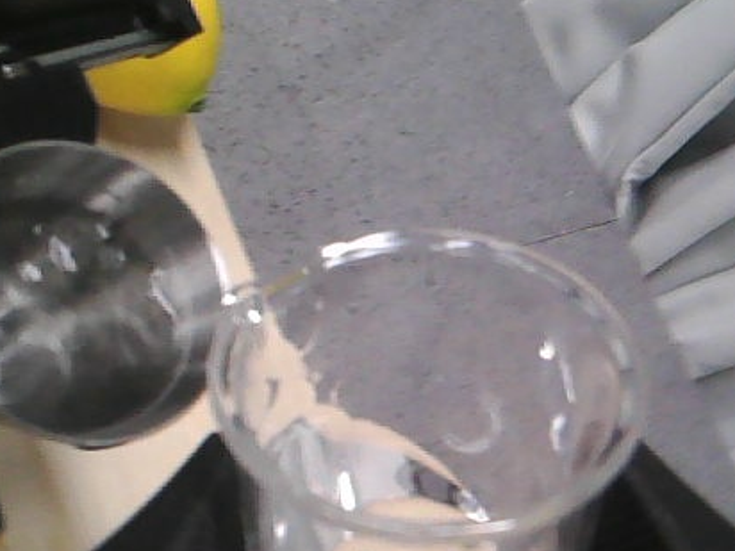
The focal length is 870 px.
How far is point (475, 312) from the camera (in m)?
0.123
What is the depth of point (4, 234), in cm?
13.5
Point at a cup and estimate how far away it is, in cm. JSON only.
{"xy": [429, 394], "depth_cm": 13.2}
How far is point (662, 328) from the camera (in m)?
0.572
